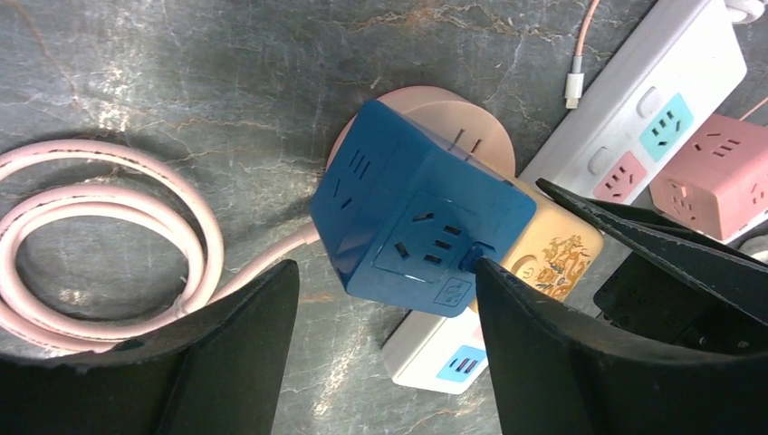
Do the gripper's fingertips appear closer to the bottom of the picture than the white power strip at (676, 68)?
yes

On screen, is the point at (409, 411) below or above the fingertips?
below

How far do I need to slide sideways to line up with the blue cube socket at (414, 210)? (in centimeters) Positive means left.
-1.0

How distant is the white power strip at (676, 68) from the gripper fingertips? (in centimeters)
20.8

